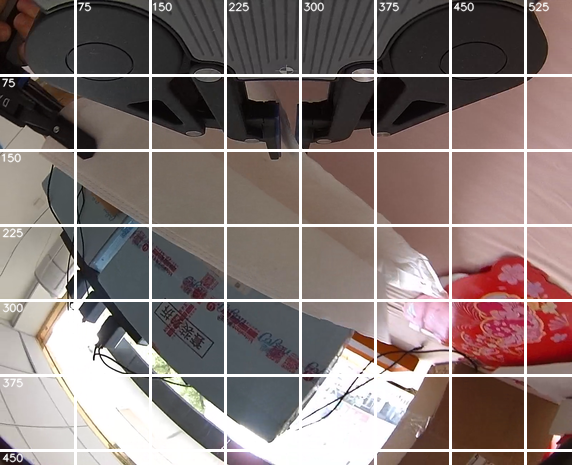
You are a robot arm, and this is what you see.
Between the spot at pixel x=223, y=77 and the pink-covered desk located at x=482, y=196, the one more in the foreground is the spot at pixel x=223, y=77.
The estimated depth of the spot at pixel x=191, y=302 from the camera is forty-three centimetres.
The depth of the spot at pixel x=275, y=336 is thirty-nine centimetres.
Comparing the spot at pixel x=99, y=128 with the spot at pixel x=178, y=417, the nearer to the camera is the spot at pixel x=99, y=128.
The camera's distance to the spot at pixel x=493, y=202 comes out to thirteen centimetres.
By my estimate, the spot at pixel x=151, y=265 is forty-seven centimetres from the camera.
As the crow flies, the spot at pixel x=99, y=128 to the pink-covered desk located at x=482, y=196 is twenty-six centimetres.
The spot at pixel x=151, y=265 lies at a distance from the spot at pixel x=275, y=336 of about twenty-eight centimetres.
